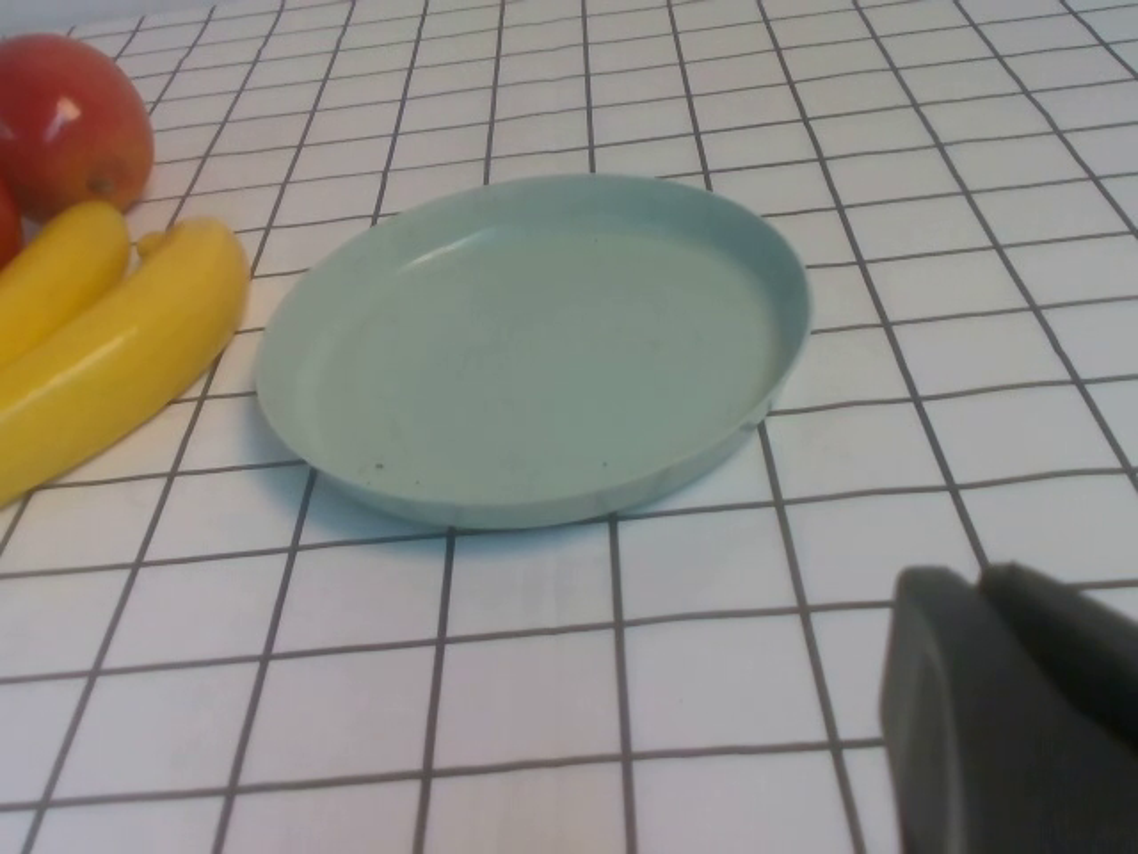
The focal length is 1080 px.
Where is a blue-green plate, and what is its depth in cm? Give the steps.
Pixel: (536, 346)
Endpoints: (256, 387), (809, 318)
Span in pixels = √((809 - 256)² + (387 - 318)²) = 557 px
True span ≈ 19.1 cm
Depth = focal length × true span / span in pixels = 1080 × 19.1 / 557 = 37.0 cm
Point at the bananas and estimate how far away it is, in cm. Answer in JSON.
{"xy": [125, 356], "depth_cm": 37.6}
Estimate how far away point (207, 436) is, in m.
0.390
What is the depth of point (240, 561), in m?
0.341
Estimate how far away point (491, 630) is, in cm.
30.6
